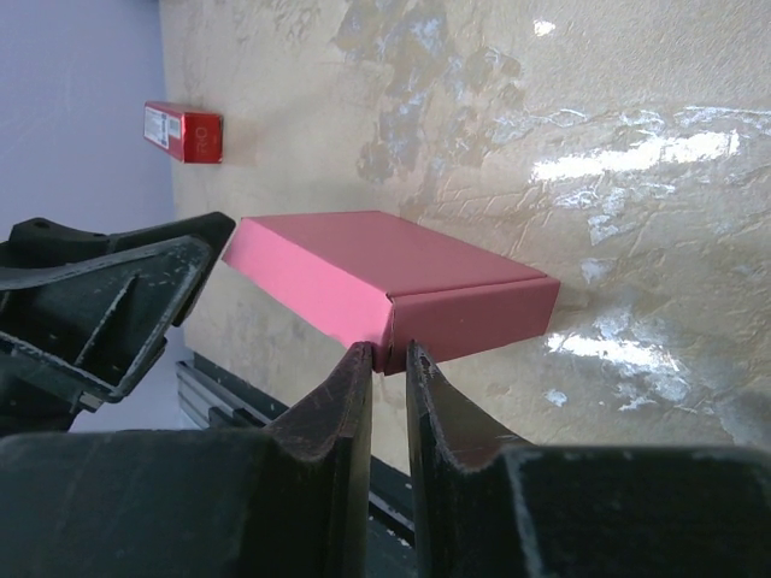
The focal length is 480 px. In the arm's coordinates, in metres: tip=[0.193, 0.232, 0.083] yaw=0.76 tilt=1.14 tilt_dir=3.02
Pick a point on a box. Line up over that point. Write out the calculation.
Box: pixel (387, 282)
Going straight down, the gripper lands at: (468, 341)
Offset right in the picture: about -0.005 m
Offset up in the picture: about 0.023 m
Picture right, in the arm's axes = (cos(yaw), sin(yaw)) = (cos(0.76), sin(0.76)) = (0.725, 0.689)
Picture up, in the arm's axes = (-sin(yaw), cos(yaw)) = (-0.689, 0.725)
Move = offset right * picture right + offset up * picture up = -0.005 * (0.725, 0.689) + 0.023 * (-0.689, 0.725) = (-0.019, 0.013) m
Target = tip + move = (0.193, 0.232) + (-0.019, 0.013) = (0.174, 0.245) m
Length of the move = sqrt((-0.019)^2 + 0.013^2) = 0.023 m
Lined up to begin with (within 0.02 m)? 0.023 >= 0.02, so no
